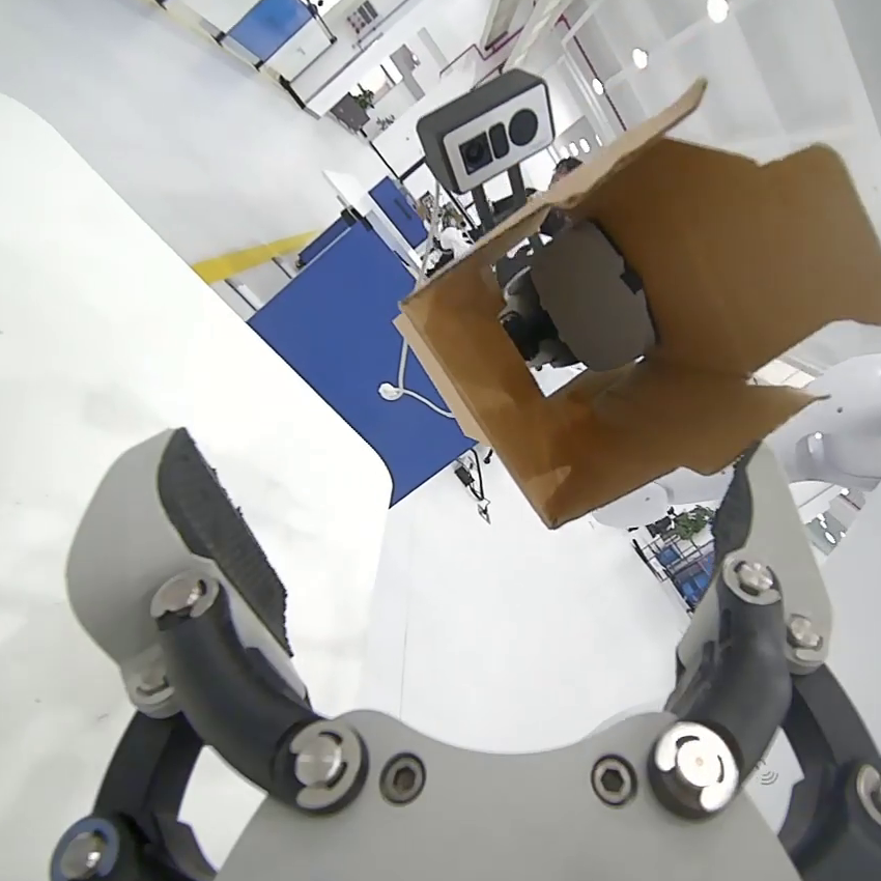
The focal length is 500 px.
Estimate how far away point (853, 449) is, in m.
0.508
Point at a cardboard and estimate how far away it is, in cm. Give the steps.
Location: (748, 256)
Opposite edges: (484, 442), (846, 170)
Apparent span = sqrt((846 - 484)^2 + (442 - 170)^2) = 453 px
Actual span ≈ 10.2 cm
Depth = focal length * actual span / apparent span = 500 * 10.2 / 453 = 11.3 cm
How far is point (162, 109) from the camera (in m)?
2.542
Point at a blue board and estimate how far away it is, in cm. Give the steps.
Location: (330, 324)
Opposite edges: (304, 267), (457, 456)
Apparent span = sqrt((457 - 304)^2 + (456 - 267)^2) = 243 px
Actual span ≈ 59.1 cm
Depth = focal length * actual span / apparent span = 500 * 59.1 / 243 = 121.6 cm
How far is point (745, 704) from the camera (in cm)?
6.9
